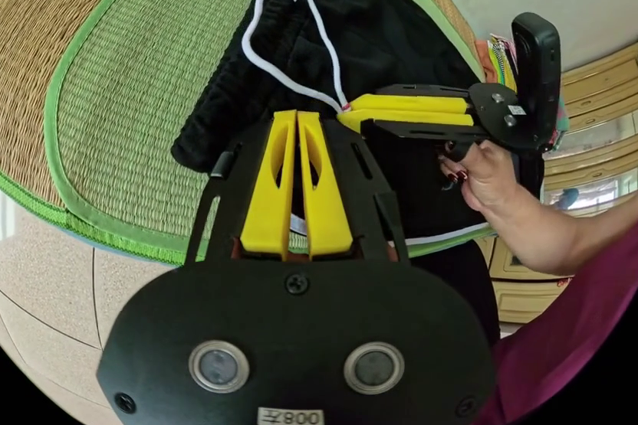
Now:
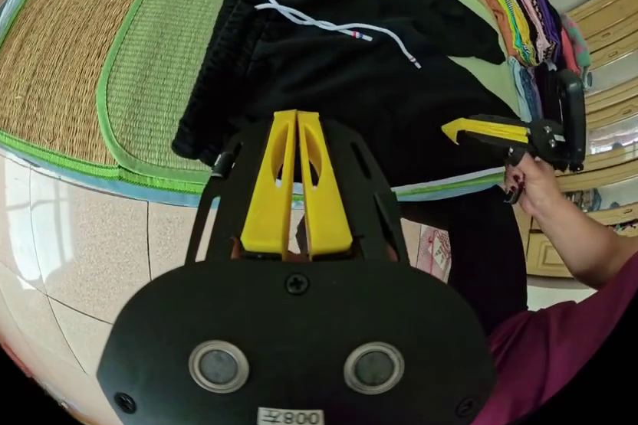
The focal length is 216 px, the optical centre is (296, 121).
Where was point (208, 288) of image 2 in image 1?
on the gripper
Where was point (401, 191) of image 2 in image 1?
hidden
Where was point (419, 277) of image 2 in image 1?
on the gripper
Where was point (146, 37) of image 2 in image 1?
[130, 25]
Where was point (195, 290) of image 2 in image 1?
on the gripper
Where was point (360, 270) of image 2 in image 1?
on the gripper
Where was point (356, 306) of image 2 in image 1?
on the gripper
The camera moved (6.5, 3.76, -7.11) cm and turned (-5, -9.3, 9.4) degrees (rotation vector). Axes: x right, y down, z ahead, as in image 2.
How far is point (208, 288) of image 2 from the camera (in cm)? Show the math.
Same point in image 1: it moves with the camera, so can't triangulate
Estimated depth ~ 4.5 cm
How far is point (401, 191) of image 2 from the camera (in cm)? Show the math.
Same point in image 1: hidden, so can't triangulate
Estimated depth ~ 34.1 cm
